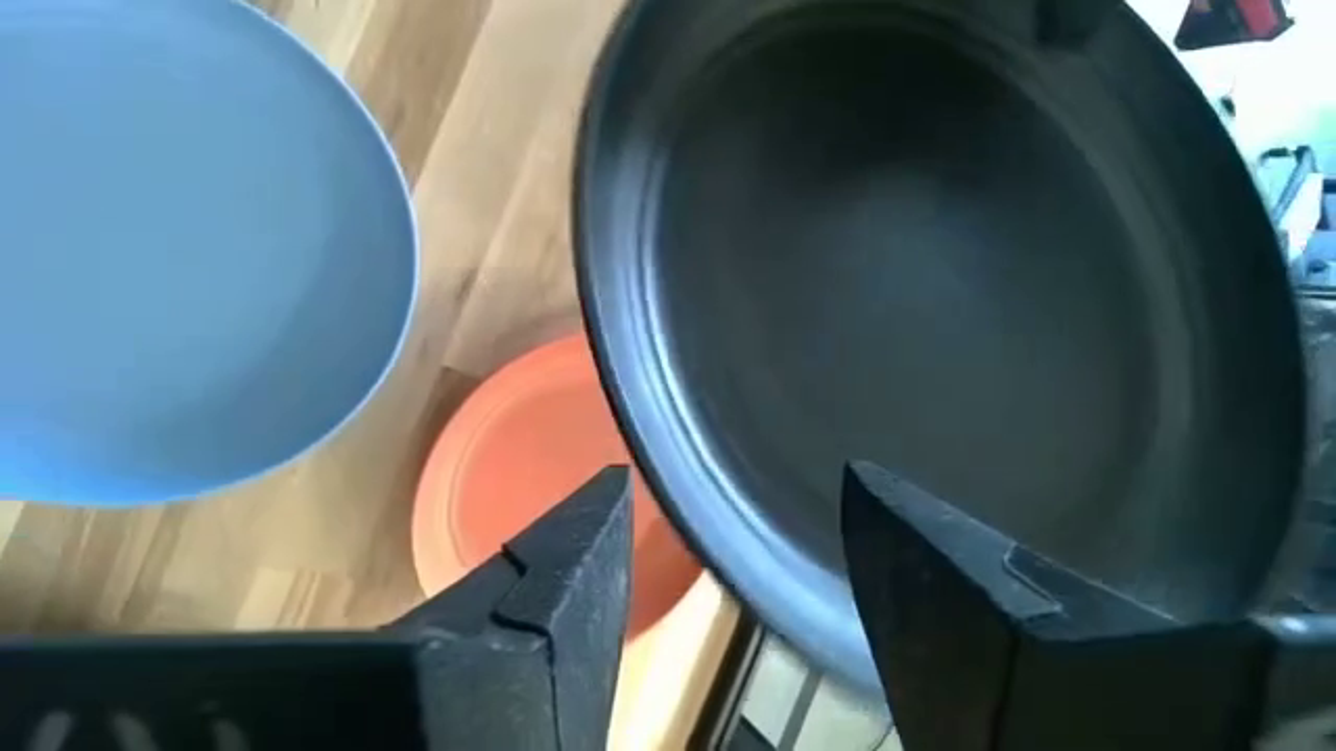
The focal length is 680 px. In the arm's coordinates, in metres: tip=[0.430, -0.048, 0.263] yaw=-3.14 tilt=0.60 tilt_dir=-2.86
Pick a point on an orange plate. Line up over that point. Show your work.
Orange plate: pixel (531, 485)
Where the gripper would land: (415, 328)
Error right in the image ≈ 0.063 m
Error up in the image ≈ -0.096 m
Image right, in the arm's axes = (cos(yaw), sin(yaw)) = (cos(-3.14), sin(-3.14)) = (-1.000, -0.002)
Image up, in the arm's axes = (-sin(yaw), cos(yaw)) = (0.002, -1.000)
Move = error right × image right + error up × image up = 0.063 × (-1.000, -0.002) + (-0.096) × (0.002, -1.000) = (-0.063, 0.096) m
Target = tip + move = (0.430, -0.048) + (-0.063, 0.096) = (0.367, 0.048) m
Distance to move = √((-0.063)² + 0.096²) = 0.115 m
Already lined up (within 0.02 m)? 0.115 ≥ 0.02, so no
